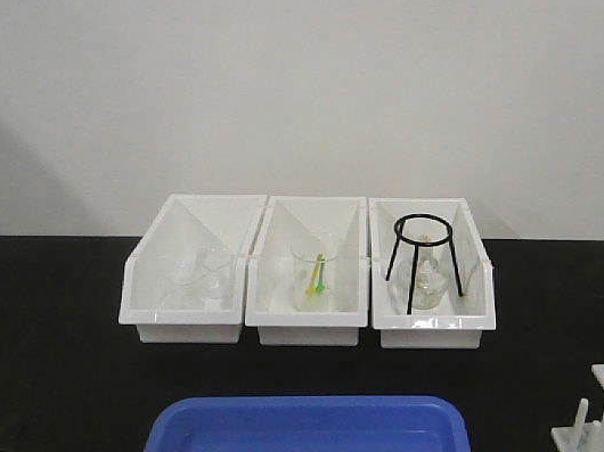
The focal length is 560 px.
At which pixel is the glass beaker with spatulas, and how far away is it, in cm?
(316, 278), 81.7 cm
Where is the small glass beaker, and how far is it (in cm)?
(209, 280), 85.9 cm
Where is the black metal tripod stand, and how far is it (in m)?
(446, 240), 0.900 m
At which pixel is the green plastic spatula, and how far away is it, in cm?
(320, 287), 82.2 cm
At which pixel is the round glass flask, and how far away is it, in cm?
(423, 288), 82.0 cm
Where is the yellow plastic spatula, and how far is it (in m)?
(311, 290), 0.824 m
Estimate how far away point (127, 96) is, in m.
0.897
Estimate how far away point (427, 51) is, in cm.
85.6
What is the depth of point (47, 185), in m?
0.960
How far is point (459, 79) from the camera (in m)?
0.871
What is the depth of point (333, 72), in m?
0.874
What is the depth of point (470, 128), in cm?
90.2
